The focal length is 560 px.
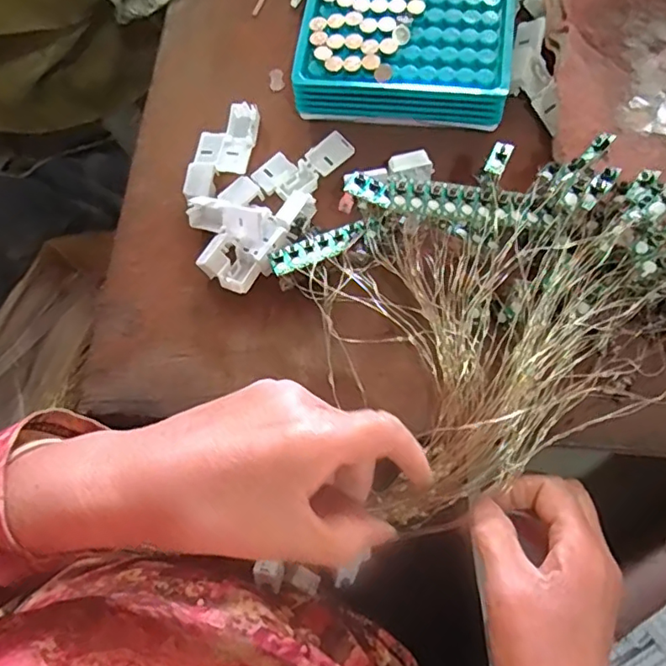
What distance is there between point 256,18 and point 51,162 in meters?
0.531

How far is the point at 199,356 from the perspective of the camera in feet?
1.099

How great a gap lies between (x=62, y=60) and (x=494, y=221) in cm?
42.6

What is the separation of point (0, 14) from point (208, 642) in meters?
0.473

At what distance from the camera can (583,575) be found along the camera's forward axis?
0.810ft

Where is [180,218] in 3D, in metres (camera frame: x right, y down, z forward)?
(-0.100, -0.075, 0.365)

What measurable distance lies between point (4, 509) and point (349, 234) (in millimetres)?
221

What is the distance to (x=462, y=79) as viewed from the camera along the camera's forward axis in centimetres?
34.6

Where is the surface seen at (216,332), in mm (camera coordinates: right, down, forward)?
(-71, 0, 340)

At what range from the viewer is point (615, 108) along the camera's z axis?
0.349 meters

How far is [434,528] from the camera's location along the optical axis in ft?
1.023

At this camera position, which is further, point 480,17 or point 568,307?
point 480,17

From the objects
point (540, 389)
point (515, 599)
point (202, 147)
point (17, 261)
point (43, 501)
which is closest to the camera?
point (43, 501)

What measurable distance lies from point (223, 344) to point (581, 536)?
0.710 feet

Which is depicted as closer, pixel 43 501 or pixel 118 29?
pixel 43 501

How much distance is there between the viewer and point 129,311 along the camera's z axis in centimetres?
34.8

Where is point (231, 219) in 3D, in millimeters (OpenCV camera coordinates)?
(-62, -70, 342)

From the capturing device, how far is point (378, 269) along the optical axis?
334 millimetres

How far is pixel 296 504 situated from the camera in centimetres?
21.9

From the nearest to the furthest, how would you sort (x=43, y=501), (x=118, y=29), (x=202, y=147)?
(x=43, y=501) → (x=202, y=147) → (x=118, y=29)

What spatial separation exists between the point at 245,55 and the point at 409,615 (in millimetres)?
558

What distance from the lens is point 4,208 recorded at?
0.778 meters

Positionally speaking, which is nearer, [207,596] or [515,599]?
[515,599]
